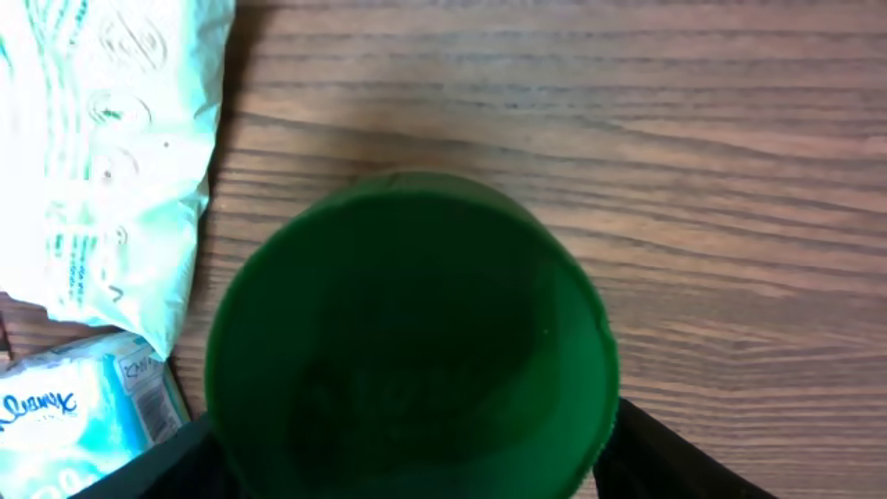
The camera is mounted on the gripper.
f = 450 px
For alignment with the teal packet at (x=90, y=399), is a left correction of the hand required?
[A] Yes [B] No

A

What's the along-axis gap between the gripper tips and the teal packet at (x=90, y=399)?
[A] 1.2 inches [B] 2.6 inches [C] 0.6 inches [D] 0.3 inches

A

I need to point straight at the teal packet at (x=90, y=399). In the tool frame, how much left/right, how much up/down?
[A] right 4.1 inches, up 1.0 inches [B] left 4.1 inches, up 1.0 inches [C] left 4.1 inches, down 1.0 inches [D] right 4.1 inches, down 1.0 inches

C

